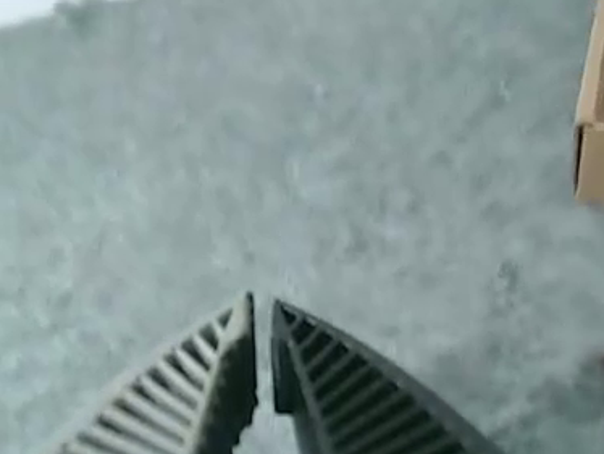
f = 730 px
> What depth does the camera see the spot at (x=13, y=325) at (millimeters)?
The camera is 295 mm from the spot at (x=13, y=325).
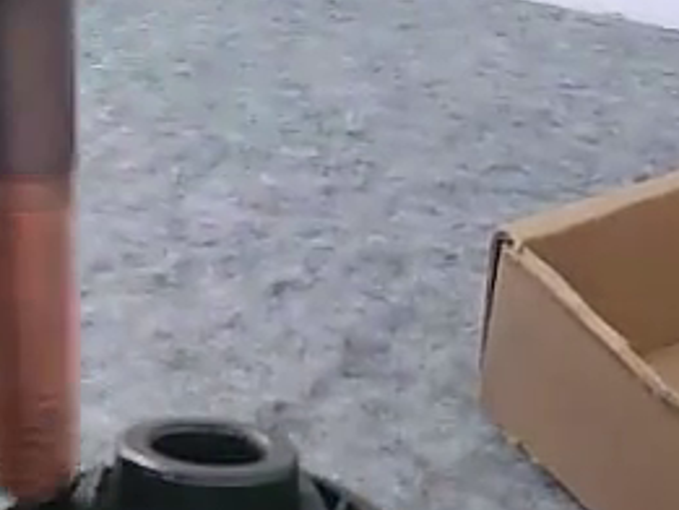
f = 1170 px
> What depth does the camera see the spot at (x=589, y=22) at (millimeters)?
The camera is 429 mm from the spot at (x=589, y=22).
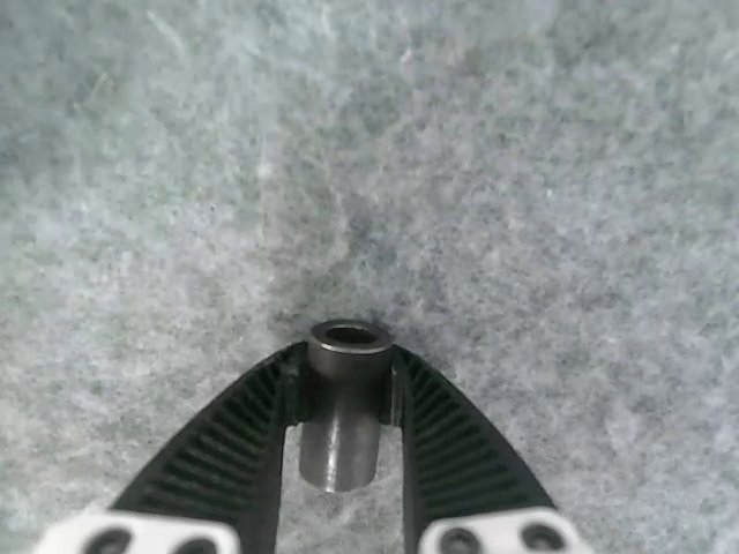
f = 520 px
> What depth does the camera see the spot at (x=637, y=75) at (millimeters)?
The camera is 106 mm from the spot at (x=637, y=75).
